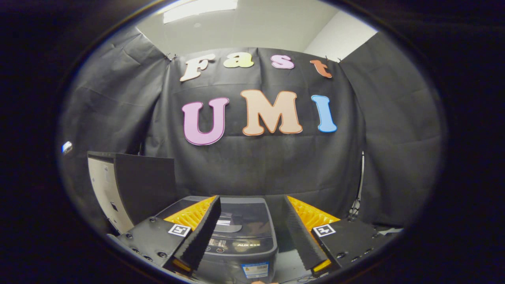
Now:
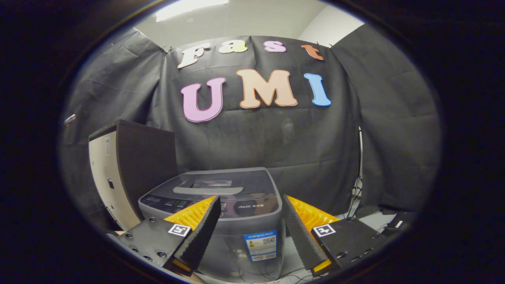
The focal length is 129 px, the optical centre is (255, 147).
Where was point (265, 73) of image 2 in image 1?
[271, 94]
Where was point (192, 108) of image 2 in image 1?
[193, 129]
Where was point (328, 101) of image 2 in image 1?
[334, 127]
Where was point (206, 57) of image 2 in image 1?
[210, 71]
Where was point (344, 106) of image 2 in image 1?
[349, 131]
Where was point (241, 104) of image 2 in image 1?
[244, 131]
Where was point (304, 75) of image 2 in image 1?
[312, 97]
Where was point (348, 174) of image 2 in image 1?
[346, 198]
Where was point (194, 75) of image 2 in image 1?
[196, 91]
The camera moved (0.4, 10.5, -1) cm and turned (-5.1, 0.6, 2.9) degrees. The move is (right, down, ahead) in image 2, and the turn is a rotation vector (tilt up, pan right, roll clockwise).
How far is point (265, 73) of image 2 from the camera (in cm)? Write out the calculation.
In image 1: (271, 94)
Lens distortion: too large to triangulate
Depth by eye ≈ 65.4 cm
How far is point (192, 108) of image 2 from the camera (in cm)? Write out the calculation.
In image 1: (193, 129)
Lens distortion: too large to triangulate
Depth by eye ≈ 66.6 cm
